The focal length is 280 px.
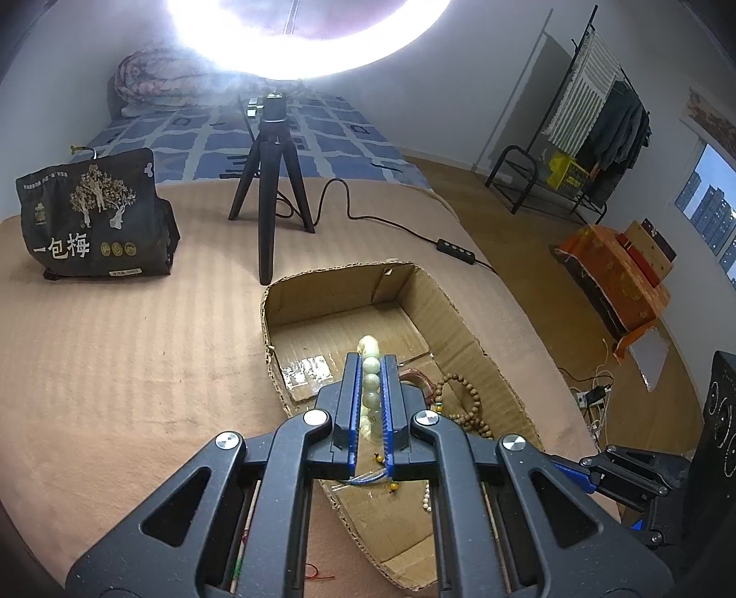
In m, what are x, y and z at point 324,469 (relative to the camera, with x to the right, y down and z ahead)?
(-0.012, 0.048, 0.065)

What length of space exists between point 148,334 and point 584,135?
239.3 cm

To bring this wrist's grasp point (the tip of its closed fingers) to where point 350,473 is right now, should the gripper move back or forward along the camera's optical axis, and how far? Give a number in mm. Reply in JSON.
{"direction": "back", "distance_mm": 65}

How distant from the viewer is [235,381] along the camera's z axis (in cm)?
22.2

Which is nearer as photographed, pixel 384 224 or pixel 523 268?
pixel 384 224

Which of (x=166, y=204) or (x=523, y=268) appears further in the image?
(x=523, y=268)

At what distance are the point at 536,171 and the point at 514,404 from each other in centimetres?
170.2

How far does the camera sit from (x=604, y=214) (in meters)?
2.085

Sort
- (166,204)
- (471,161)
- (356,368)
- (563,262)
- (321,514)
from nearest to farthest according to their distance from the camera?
(356,368), (321,514), (166,204), (563,262), (471,161)

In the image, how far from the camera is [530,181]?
4.834ft

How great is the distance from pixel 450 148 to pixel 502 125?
0.482m

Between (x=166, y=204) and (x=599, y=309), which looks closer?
(x=166, y=204)

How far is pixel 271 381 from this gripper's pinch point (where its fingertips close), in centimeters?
14.3

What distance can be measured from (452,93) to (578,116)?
2.961 ft

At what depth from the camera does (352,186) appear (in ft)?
1.673

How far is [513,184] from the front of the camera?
210.5 cm

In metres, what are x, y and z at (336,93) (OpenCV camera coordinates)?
(-0.175, -1.065, 1.256)

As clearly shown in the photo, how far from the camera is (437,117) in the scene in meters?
1.543

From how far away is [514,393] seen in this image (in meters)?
0.220

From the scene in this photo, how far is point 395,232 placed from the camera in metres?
0.447

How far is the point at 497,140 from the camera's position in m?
1.784

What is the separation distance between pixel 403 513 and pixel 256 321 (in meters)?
0.227

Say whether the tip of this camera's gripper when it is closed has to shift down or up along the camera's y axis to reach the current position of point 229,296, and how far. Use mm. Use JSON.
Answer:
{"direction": "up", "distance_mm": 28}

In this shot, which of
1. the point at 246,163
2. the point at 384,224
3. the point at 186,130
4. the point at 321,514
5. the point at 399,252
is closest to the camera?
the point at 321,514

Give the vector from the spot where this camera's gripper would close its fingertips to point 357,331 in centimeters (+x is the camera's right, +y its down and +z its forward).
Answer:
(-1.2, 0.8, 15.8)

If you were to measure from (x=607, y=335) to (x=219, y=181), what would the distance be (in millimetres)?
1703

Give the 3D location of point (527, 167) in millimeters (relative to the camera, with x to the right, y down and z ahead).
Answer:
(1238, -962, 1824)
